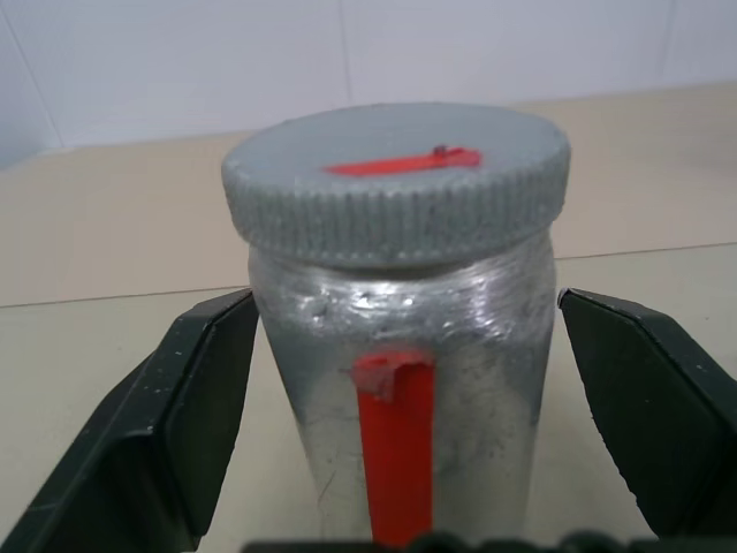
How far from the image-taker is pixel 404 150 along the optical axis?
67 mm

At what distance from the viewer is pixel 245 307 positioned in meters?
0.08

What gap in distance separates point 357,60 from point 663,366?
2.001ft

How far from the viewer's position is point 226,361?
0.247 ft

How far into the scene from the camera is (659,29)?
569mm

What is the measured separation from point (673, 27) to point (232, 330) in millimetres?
719

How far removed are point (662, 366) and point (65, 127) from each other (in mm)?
782

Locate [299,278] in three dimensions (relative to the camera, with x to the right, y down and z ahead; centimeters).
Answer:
(-0.9, 0.0, 6.0)

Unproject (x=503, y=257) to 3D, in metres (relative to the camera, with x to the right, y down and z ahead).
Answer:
(0.018, -0.003, 0.060)

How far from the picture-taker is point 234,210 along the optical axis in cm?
6.3

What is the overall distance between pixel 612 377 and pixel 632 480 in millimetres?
17

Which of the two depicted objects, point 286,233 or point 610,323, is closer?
point 286,233

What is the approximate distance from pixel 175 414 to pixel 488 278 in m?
0.04

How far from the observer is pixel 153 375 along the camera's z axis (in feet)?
0.21

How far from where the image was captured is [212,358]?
0.07 meters

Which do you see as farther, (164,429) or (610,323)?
(610,323)

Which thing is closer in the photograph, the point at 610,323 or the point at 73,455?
the point at 73,455

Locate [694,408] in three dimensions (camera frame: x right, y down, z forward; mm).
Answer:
(44, 18, 61)

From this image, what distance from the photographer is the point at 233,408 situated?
78 millimetres

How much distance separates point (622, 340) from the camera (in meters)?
0.08

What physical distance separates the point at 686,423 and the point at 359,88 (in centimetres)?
61.7
